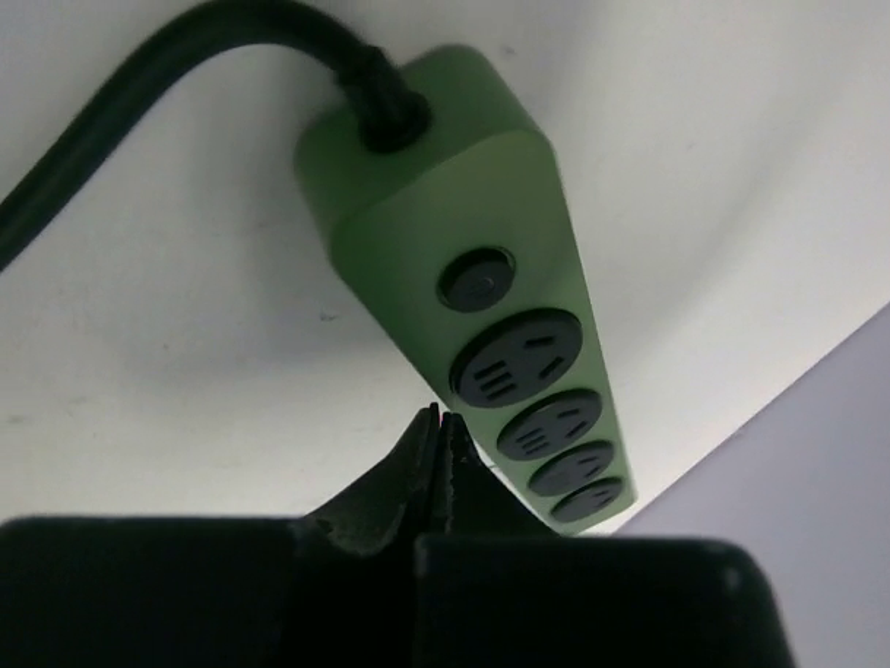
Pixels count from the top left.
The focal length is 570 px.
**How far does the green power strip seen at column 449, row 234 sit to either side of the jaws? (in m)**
0.003 right

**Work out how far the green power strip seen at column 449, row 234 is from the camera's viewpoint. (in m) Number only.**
0.104

